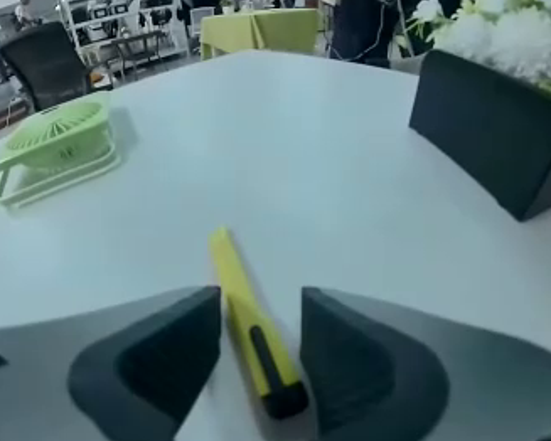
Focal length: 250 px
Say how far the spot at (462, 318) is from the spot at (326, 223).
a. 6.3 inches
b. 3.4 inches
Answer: b
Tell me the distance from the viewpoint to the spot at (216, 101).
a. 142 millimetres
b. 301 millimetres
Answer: b
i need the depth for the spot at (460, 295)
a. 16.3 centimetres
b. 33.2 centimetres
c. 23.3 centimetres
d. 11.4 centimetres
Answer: d
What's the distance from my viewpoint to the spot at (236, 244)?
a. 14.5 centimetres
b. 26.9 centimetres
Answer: a
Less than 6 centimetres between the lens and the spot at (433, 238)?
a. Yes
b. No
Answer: b
